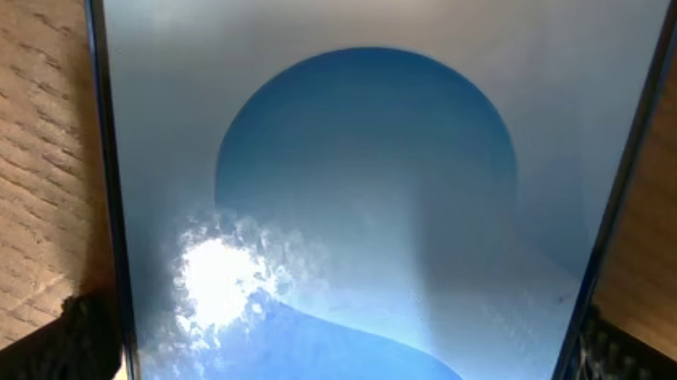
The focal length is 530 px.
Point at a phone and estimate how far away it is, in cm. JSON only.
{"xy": [382, 29], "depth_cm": 7.4}
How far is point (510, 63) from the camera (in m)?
0.076
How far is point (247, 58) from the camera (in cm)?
7.6
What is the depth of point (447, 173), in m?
0.082
